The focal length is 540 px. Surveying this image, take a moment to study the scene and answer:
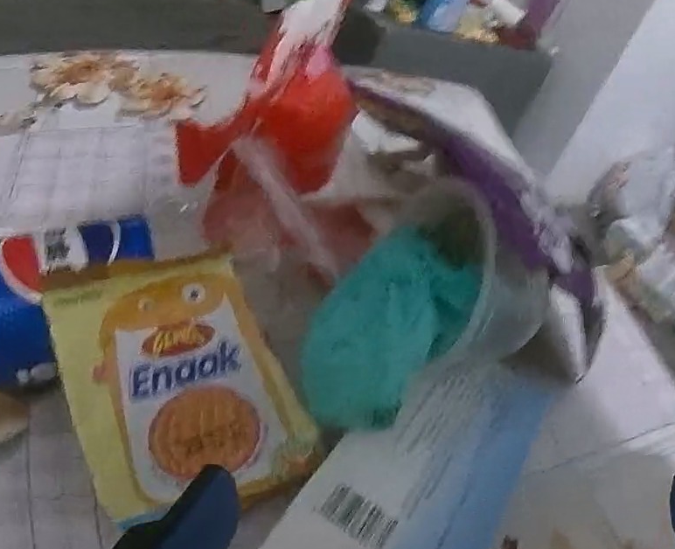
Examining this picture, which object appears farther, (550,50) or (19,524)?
(550,50)

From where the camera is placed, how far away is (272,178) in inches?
9.11

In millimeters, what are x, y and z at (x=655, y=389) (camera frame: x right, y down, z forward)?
(219, 79, 320)

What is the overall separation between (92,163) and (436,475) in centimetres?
29.3

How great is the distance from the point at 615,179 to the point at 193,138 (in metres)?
1.57

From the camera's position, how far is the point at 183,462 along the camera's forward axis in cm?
18.4

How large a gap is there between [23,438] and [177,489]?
80mm

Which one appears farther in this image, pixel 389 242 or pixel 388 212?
pixel 388 212

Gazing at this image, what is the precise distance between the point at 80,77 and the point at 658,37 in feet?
4.56

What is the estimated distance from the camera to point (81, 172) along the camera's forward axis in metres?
0.33

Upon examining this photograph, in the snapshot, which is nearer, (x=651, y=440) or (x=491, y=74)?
(x=651, y=440)

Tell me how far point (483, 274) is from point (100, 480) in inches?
6.39

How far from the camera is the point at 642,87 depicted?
1.29 metres

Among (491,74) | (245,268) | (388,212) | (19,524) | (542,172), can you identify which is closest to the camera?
(19,524)

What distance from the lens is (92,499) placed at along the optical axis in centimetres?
18.7

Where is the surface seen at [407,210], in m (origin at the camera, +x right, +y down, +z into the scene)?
(0.032, -0.030, 0.249)

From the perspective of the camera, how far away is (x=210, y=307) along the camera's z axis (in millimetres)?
202

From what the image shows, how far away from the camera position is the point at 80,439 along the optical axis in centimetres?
17.2

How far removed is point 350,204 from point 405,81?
1.100 ft

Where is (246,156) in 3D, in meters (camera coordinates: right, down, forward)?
(-0.041, -0.051, 0.229)

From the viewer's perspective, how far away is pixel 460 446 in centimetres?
21.2

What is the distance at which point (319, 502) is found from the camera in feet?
0.58

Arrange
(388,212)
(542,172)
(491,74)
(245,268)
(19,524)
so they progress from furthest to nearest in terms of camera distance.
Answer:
1. (542,172)
2. (491,74)
3. (388,212)
4. (245,268)
5. (19,524)
